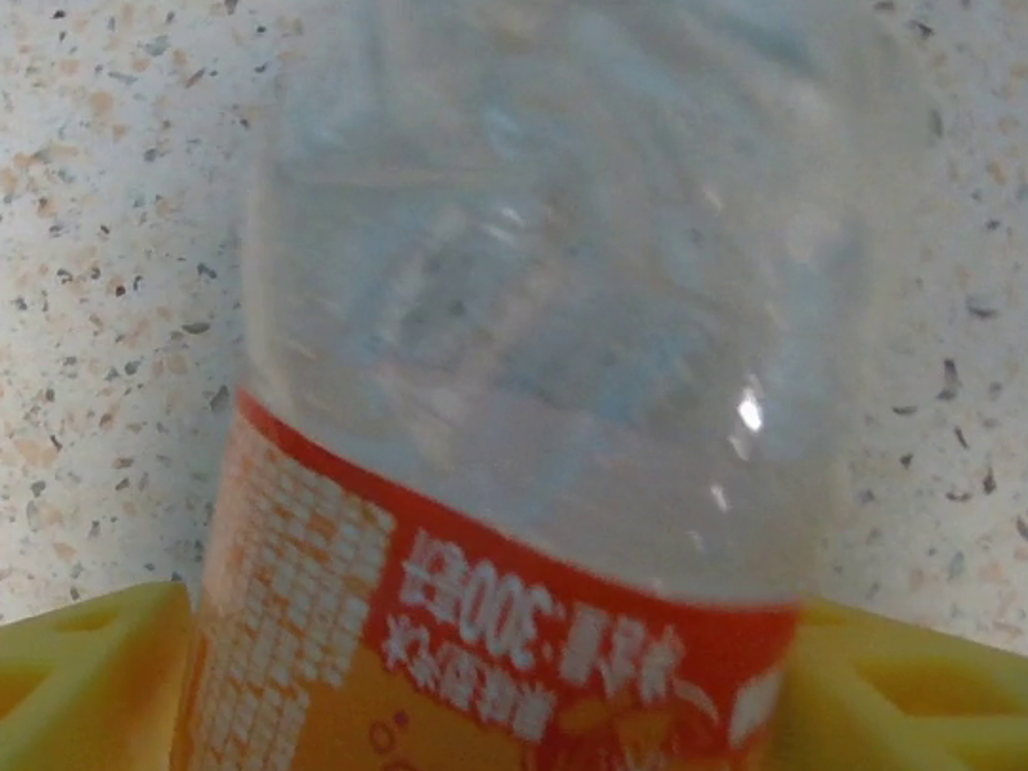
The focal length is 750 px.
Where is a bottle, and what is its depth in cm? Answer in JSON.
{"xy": [563, 264], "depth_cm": 10.5}
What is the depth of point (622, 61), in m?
0.107
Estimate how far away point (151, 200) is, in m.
0.117
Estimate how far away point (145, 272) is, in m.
0.116
